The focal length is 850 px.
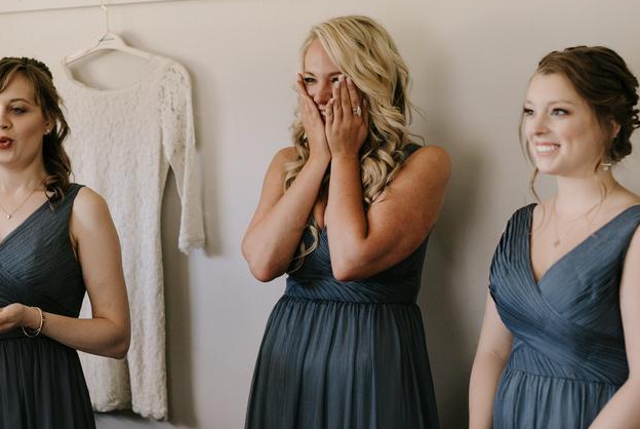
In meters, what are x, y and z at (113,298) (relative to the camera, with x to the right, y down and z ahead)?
(-0.48, 0.19, 1.97)

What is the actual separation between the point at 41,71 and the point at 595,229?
134 centimetres

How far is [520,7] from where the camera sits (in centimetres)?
225

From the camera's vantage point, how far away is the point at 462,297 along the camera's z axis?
236 centimetres

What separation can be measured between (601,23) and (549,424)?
3.50ft

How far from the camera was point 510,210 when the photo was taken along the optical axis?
2.31 metres

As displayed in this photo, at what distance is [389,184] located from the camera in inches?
78.2

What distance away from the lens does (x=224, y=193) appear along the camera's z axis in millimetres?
2576

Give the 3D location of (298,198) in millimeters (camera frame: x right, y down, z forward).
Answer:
(-49, -37, 1982)

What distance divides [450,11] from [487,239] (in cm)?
63

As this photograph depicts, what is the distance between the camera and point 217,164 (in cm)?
257

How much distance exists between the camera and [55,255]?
1959mm

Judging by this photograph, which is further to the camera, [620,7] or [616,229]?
[620,7]

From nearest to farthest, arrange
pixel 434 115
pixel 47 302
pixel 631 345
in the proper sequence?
pixel 631 345, pixel 47 302, pixel 434 115

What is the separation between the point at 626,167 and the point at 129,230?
144 cm

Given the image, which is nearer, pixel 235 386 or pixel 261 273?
pixel 261 273

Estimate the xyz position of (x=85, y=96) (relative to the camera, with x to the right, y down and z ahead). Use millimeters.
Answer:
(-728, -365, 2626)

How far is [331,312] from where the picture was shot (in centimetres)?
203

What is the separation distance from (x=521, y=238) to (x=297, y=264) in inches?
21.1

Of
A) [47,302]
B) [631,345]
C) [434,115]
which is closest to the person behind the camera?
[631,345]

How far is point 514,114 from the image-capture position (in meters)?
2.28

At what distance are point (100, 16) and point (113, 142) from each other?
41 cm

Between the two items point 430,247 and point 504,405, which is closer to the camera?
point 504,405
